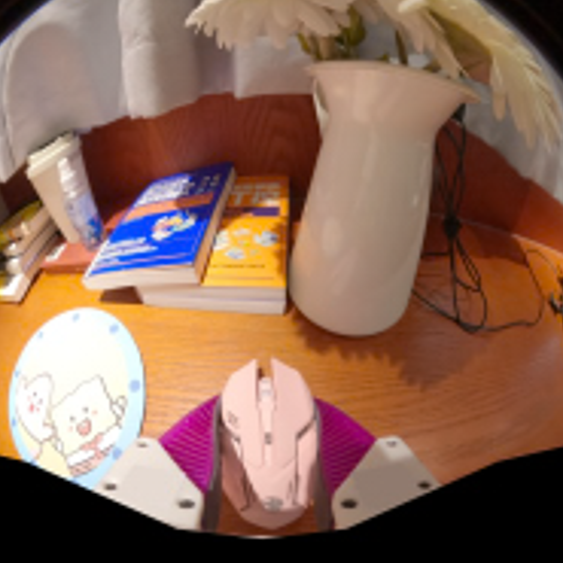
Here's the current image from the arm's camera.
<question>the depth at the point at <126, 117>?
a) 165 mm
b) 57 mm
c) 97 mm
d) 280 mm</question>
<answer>d</answer>
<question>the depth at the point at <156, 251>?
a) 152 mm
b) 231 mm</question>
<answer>b</answer>
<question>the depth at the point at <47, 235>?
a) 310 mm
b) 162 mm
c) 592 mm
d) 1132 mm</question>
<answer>a</answer>
